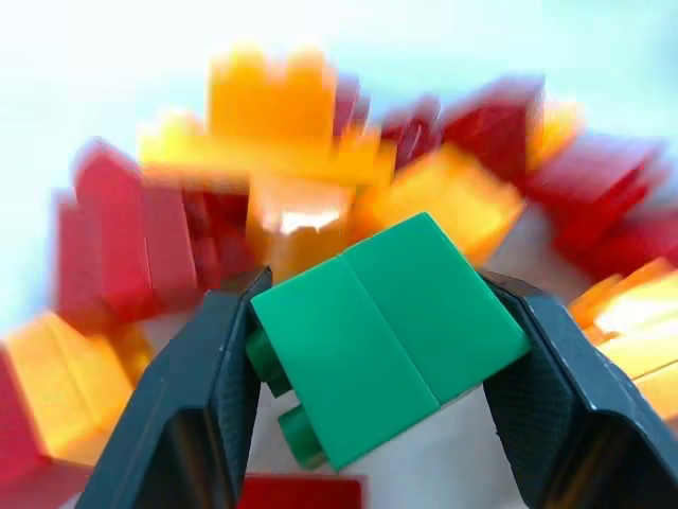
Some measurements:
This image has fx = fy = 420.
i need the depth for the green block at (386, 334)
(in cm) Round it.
The camera is 7 cm from the green block at (386, 334).
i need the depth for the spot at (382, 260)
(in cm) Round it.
The camera is 8 cm from the spot at (382, 260).
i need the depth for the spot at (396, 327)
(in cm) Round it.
The camera is 7 cm from the spot at (396, 327).
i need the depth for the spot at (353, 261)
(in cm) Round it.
The camera is 8 cm from the spot at (353, 261).
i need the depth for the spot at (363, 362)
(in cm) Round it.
The camera is 7 cm from the spot at (363, 362).
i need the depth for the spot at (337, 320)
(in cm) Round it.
The camera is 7 cm from the spot at (337, 320).
